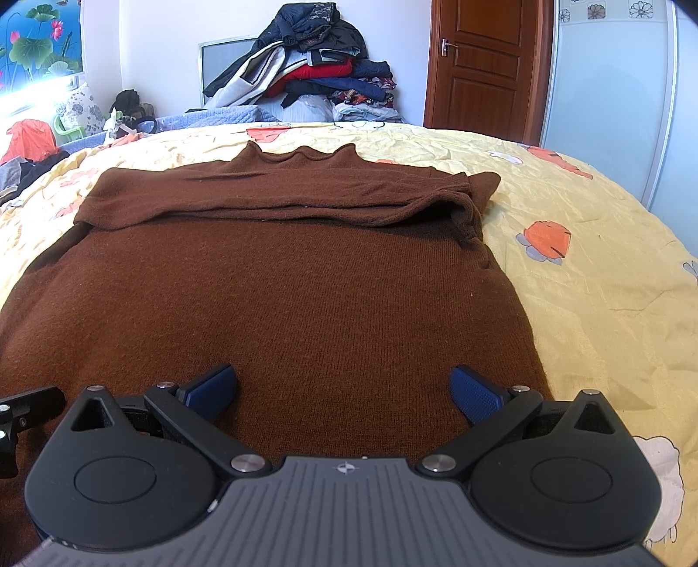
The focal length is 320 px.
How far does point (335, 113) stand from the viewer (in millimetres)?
1829

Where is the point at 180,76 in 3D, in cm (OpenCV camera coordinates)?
(-140.6, -184.1, 205.3)

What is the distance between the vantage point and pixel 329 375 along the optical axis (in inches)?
5.68

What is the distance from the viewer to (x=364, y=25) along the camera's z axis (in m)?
1.75

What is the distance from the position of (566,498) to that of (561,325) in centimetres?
16.6

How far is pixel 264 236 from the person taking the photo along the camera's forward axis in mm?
242

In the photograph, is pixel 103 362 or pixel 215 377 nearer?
pixel 215 377

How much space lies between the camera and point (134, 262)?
21.5 cm

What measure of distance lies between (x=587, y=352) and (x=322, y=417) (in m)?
0.16

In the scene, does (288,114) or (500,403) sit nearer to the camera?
(500,403)

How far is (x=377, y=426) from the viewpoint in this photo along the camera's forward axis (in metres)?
0.12

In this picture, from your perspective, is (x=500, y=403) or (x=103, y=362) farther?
(x=103, y=362)

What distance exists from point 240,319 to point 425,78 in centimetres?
251.1

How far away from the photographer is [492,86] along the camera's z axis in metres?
1.93

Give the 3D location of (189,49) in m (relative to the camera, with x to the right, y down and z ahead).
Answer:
(-1.298, -2.020, 1.900)

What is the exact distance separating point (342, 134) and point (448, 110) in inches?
81.05

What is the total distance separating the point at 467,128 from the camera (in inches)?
85.54

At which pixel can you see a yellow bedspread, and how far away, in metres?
(589,279), 0.209 metres
